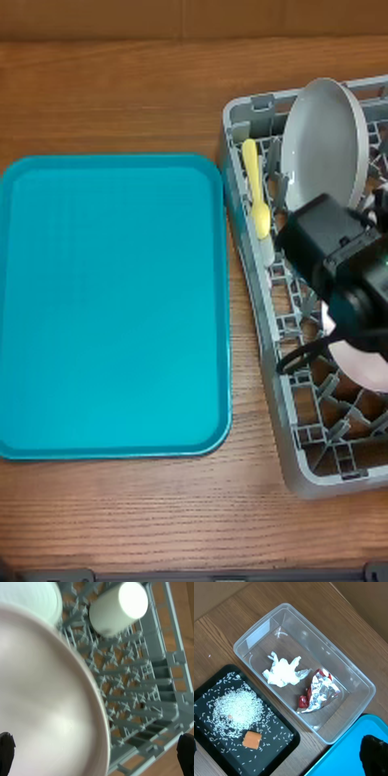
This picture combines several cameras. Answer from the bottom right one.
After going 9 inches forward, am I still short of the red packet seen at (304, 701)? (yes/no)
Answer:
Yes
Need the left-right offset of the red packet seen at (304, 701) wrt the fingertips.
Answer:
2.6 inches right
